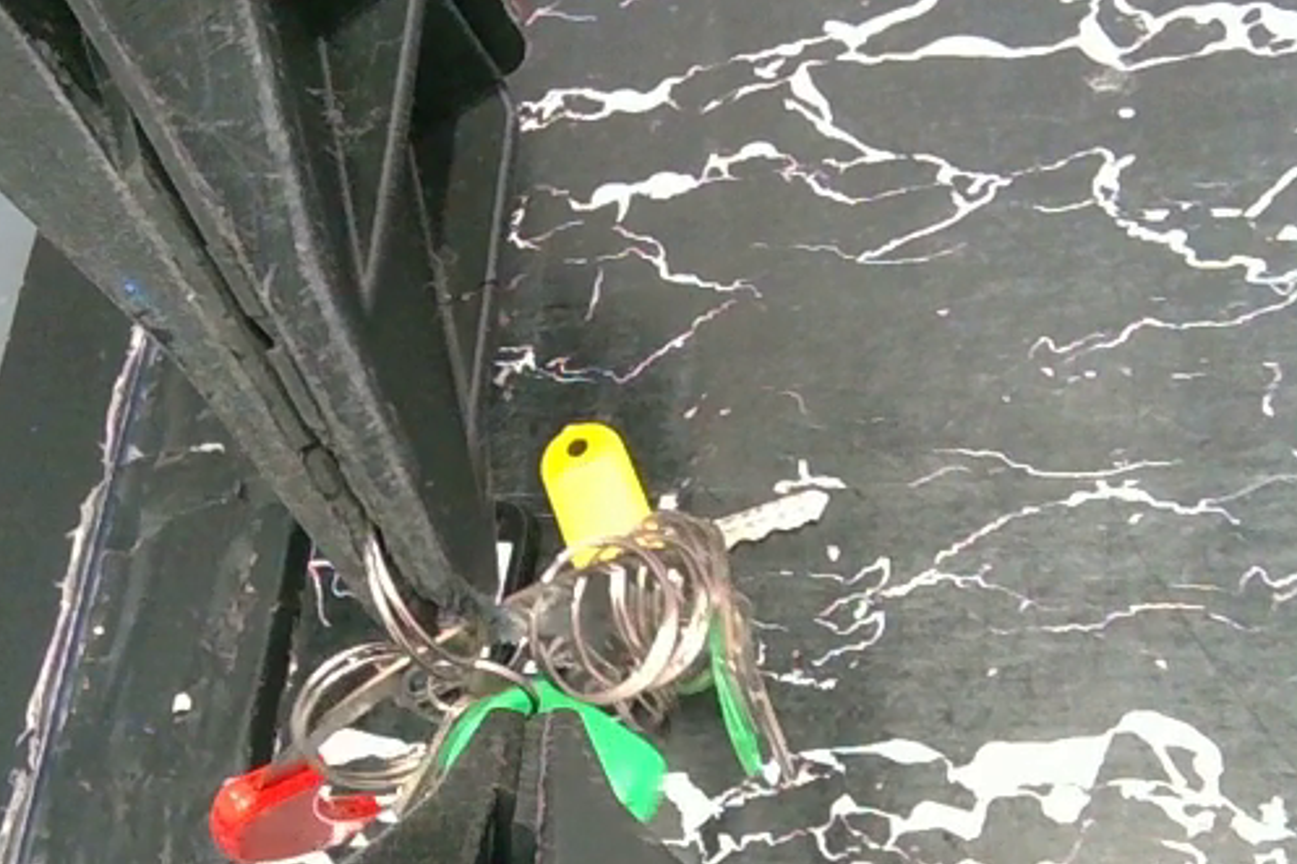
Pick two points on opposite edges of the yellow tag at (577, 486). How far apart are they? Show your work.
Actual size ~ 2.2 cm
Edges: (548, 496), (632, 468)
Apparent size = sqrt((632 - 548)**2 + (496 - 468)**2) = 89 px
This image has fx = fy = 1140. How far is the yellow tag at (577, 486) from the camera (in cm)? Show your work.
Depth = focal length * actual size / apparent size = 1140 * 2.2 / 89 = 28.2 cm
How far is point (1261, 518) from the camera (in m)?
0.238
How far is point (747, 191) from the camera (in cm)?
30.5
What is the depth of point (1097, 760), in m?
0.231
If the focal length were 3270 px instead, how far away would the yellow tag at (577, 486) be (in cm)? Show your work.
Depth = focal length * actual size / apparent size = 3270 * 2.2 / 89 = 80.8 cm
